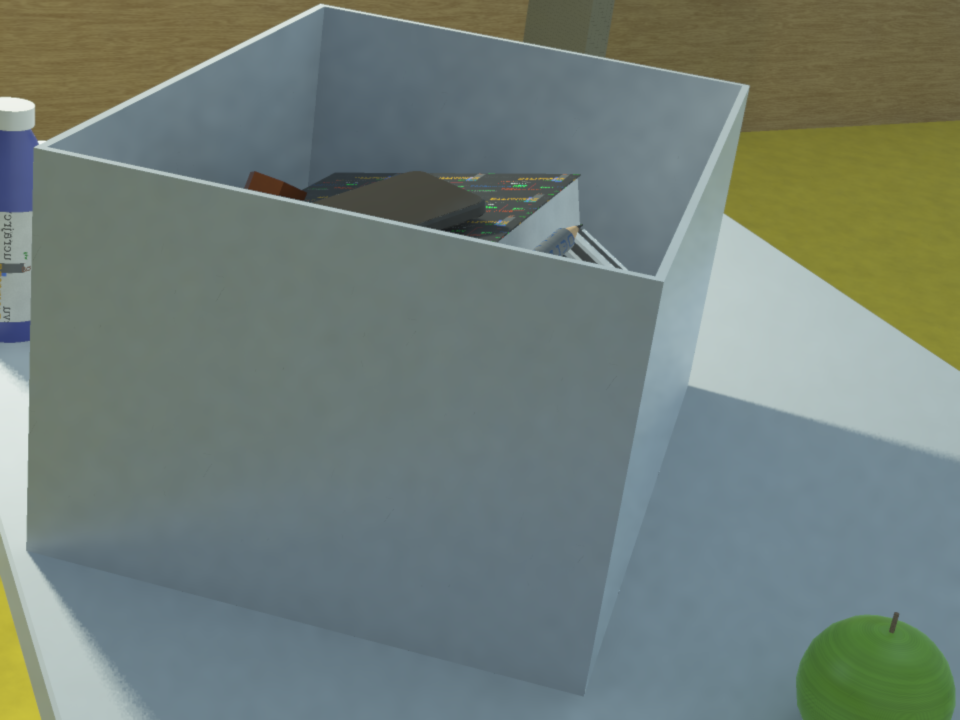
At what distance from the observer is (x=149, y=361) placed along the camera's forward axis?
77.1 cm

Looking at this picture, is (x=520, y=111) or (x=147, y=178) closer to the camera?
(x=147, y=178)

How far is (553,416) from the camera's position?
72.8 centimetres

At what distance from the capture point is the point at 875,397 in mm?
1164

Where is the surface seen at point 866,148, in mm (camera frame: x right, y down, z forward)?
(1212, -663, 4993)

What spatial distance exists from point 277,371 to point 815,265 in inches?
129.65

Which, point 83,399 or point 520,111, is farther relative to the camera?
point 520,111

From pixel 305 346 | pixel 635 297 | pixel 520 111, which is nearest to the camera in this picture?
pixel 635 297

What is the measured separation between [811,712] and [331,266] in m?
0.304

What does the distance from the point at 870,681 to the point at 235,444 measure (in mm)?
319

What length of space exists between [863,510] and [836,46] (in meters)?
4.275

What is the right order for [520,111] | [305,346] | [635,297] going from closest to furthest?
[635,297] < [305,346] < [520,111]

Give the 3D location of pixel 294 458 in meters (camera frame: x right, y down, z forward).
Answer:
(-0.090, 0.048, 0.771)

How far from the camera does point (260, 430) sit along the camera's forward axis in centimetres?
77.0

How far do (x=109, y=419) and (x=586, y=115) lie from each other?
1.424 feet

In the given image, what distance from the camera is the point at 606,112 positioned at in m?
1.076

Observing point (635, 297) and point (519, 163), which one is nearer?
point (635, 297)

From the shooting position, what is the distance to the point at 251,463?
2.553 feet

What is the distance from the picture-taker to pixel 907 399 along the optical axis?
1168 millimetres

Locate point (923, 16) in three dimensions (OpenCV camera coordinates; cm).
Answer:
(144.6, -112.0, 519.2)

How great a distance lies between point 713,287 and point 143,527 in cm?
65.2

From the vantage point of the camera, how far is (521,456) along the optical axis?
0.740 metres

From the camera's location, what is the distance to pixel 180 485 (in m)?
0.793
